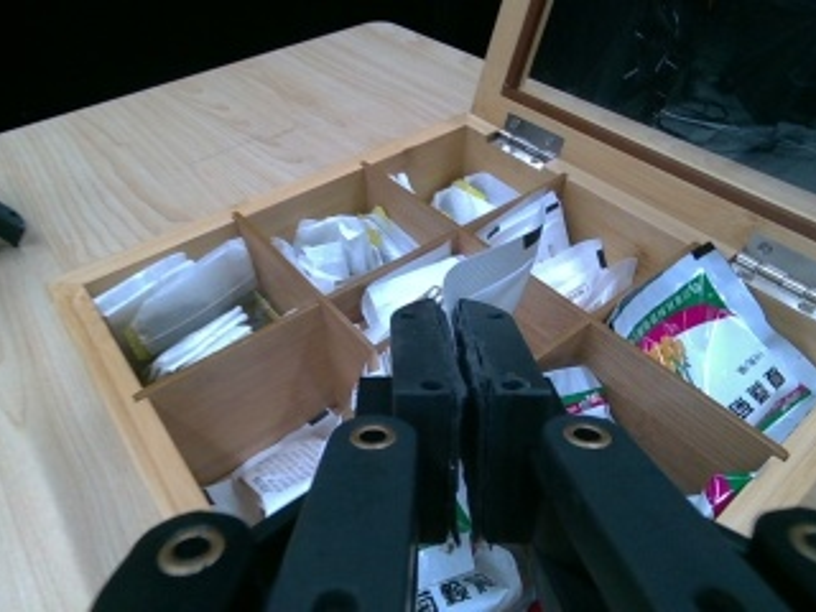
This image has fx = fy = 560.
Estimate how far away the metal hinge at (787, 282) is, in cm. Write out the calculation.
Physical size ≈ 1.9 cm
Endpoints: (779, 299), (800, 256)
Size in pixels = √((800 - 779)² + (299 - 256)²) = 48 px
Distance = focal length · physical size / size in pixels = 560 · 1.9 / 48 = 22.2 cm
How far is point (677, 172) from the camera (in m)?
0.243
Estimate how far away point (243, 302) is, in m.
0.254
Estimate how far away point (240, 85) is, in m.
0.516
